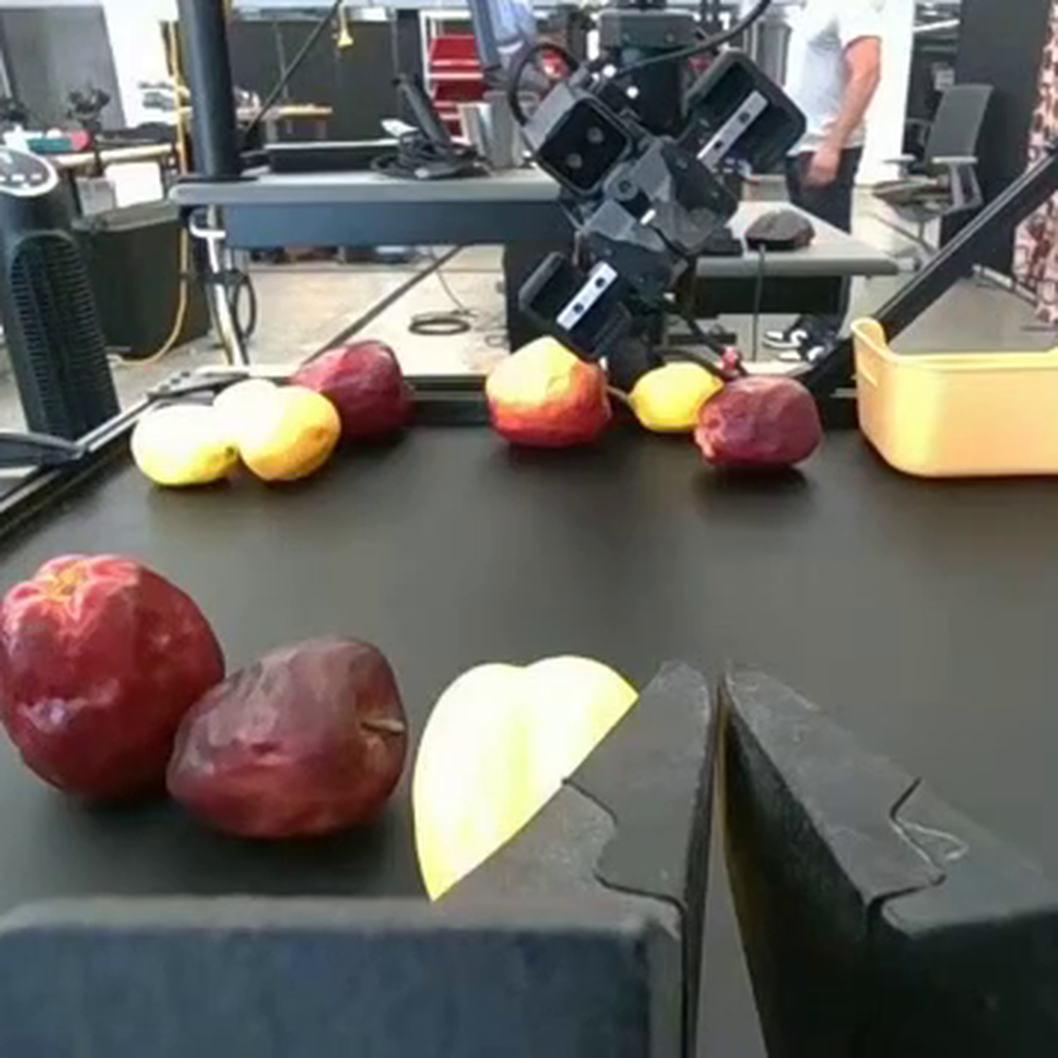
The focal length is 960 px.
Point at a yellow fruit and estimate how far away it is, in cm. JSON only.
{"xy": [520, 721], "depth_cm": 27.4}
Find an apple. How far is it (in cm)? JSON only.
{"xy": [105, 647], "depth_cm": 32.2}
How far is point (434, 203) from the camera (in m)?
1.03
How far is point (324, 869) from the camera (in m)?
0.32
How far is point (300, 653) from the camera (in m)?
0.34
